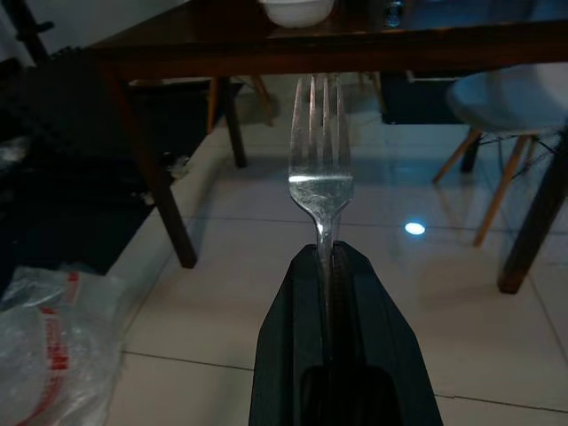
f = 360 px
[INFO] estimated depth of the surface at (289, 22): 66 centimetres
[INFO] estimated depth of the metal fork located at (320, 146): 13 centimetres
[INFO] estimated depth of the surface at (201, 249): 120 centimetres
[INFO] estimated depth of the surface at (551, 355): 83 centimetres
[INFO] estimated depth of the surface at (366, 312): 7 centimetres
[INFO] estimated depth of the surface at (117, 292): 104 centimetres
